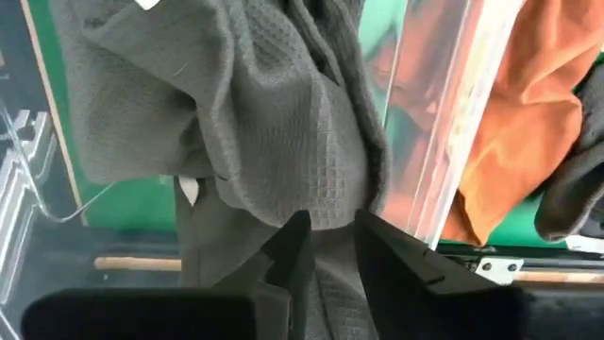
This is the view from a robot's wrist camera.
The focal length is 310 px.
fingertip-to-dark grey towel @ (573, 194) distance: 25.2 cm.
